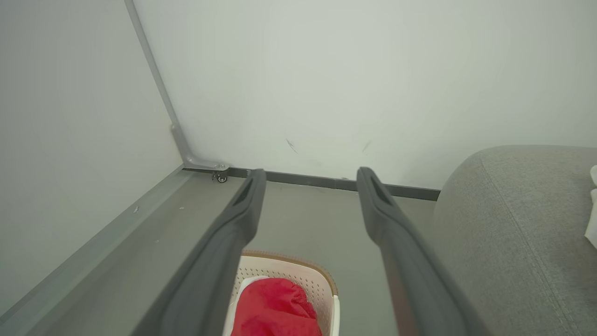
Query: How much farther from the viewer is the point at column 529, row 132 than the point at column 503, row 243?
Result: 296 mm.
Query: Tell me how far into the scene the point at column 291, row 129 sits, measured from the camera.
Result: 797 mm.
Query: Need depth of the point at column 82, row 287 from the camera.
Result: 636 mm.
Query: How far back from the lens is the point at column 372, row 129?
Result: 709 mm.
Query: How far from the point at column 372, row 129 is the point at column 107, row 153?
Result: 816 mm.
